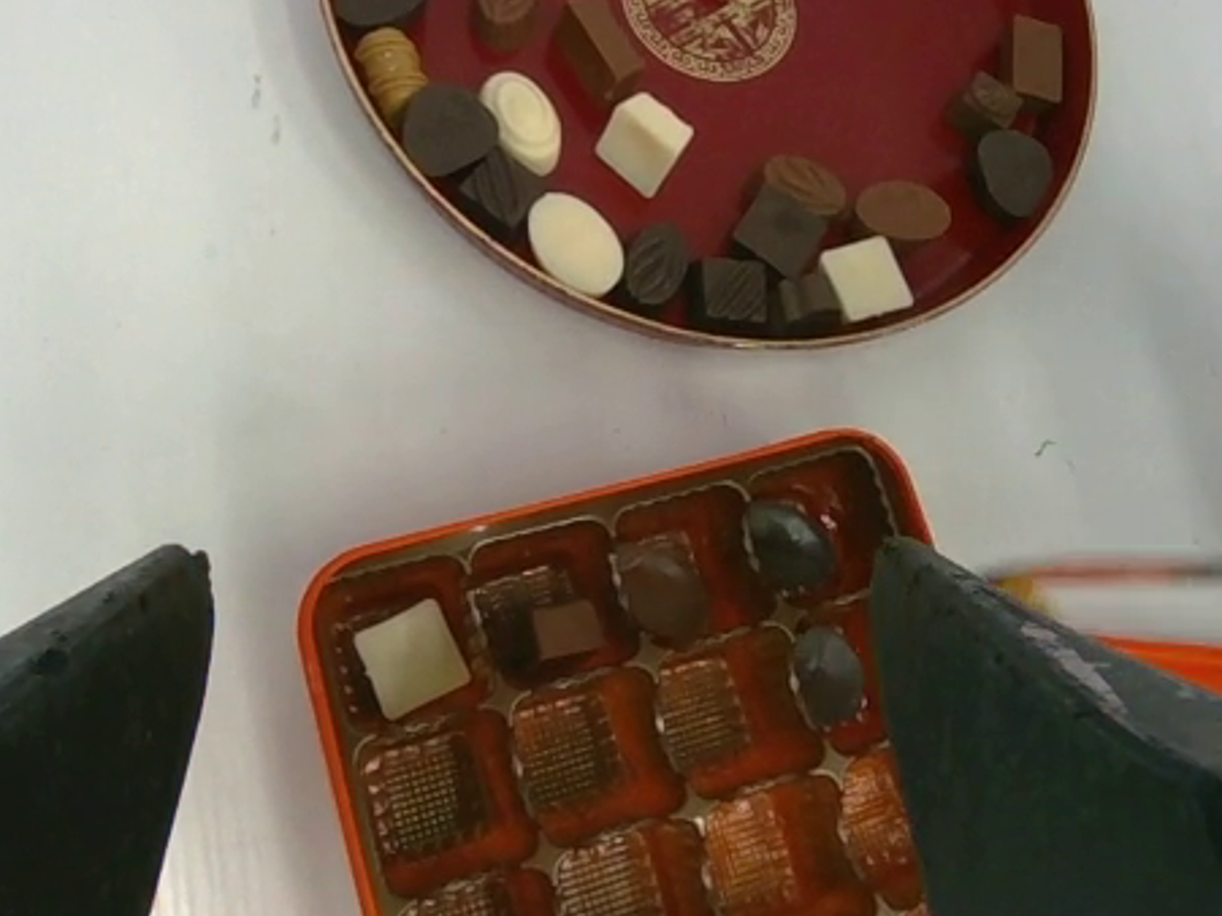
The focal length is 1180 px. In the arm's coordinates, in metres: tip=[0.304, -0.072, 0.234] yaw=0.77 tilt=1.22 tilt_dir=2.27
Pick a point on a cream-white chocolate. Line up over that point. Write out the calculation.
Cream-white chocolate: pixel (521, 109)
Where the gripper would land: (421, 712)
Gap right in the image ≈ 0.029 m
Gap up in the image ≈ 0.204 m
Image right, in the arm's axes = (cos(yaw), sin(yaw)) = (cos(0.77), sin(0.77)) = (0.718, 0.696)
Image up, in the arm's axes = (-sin(yaw), cos(yaw)) = (-0.696, 0.718)
Move = gap right * image right + gap up * image up = 0.029 * (0.718, 0.696) + 0.204 * (-0.696, 0.718) = (-0.121, 0.167) m
New position = tip + move = (0.304, -0.072) + (-0.121, 0.167) = (0.183, 0.095) m
Distance to move = sqrt((-0.121)^2 + 0.167^2) = 0.206 m
Lined up before the move (within 0.02 m)? 0.206 >= 0.02, so no
